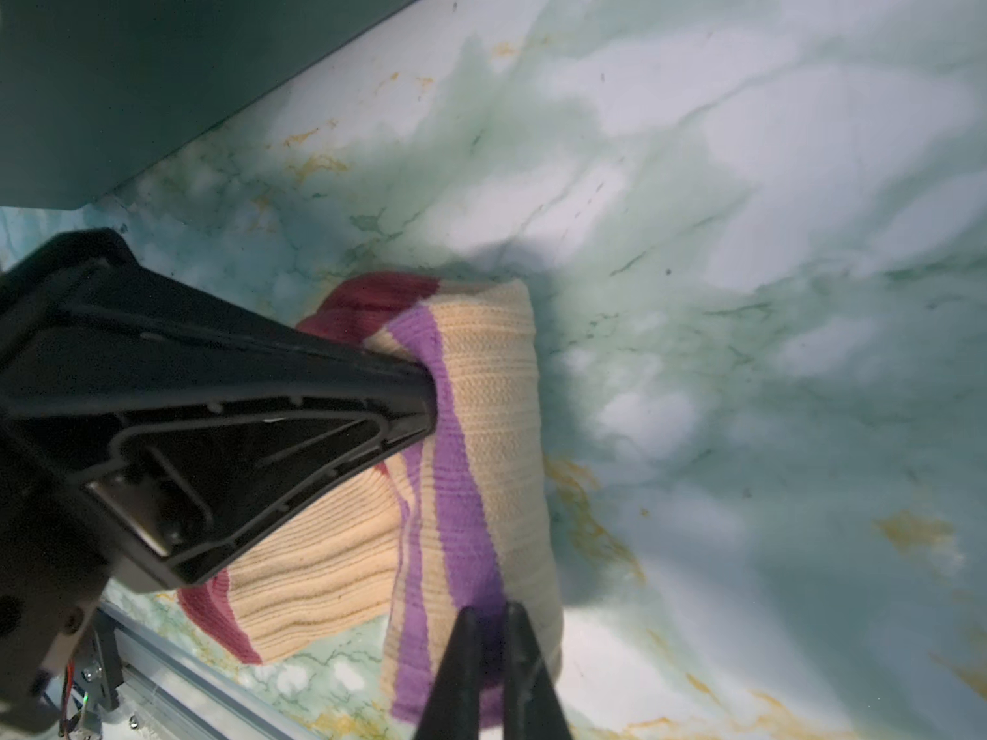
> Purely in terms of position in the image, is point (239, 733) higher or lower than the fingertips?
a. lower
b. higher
a. lower
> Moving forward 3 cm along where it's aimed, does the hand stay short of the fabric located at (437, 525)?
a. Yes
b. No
b. No
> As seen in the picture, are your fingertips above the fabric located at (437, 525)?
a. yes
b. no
b. no
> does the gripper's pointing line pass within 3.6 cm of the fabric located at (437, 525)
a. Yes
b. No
a. Yes
